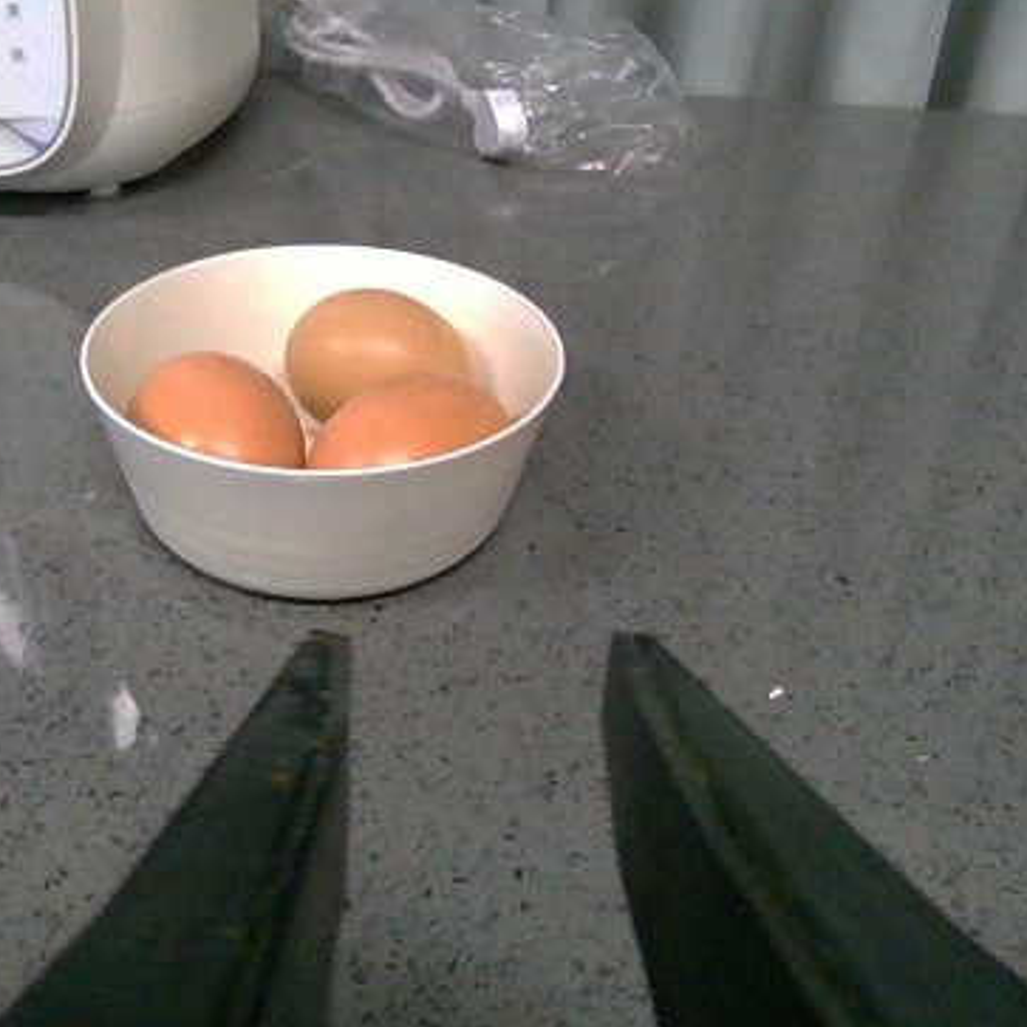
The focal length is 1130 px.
(1) Tell me if the white bowl is wider than 0.073 meters. True or false?
Solution: true
(2) what is distance of the egg at (207,403) to the camera
(in m) Tell me briefly.
Solution: I'd estimate 0.268 meters.
(3) What's the 3D distance the egg at (207,403) to the white bowl at (295,536)? (in m) Tell me briefly.
Solution: My estimate is 0.042 meters.
